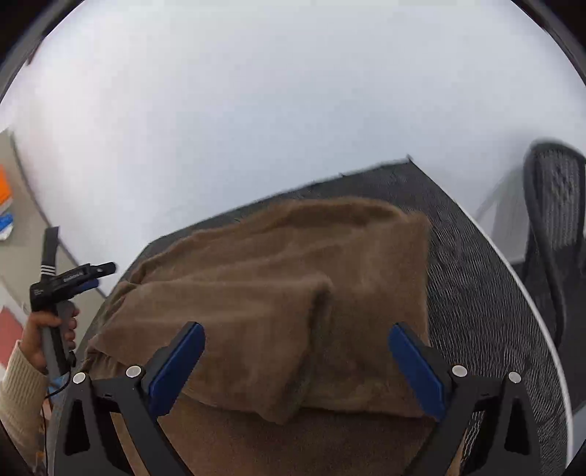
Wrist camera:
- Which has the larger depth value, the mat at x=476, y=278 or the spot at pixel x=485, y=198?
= spot at pixel x=485, y=198
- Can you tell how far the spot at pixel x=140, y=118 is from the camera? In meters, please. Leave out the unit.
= 0.36
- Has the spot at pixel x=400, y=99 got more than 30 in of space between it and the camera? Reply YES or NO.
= NO
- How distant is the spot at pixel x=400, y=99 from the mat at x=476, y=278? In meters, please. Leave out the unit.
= 0.34
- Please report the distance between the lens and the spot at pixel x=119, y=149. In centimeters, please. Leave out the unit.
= 41
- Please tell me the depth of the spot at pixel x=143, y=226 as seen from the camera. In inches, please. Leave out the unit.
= 23
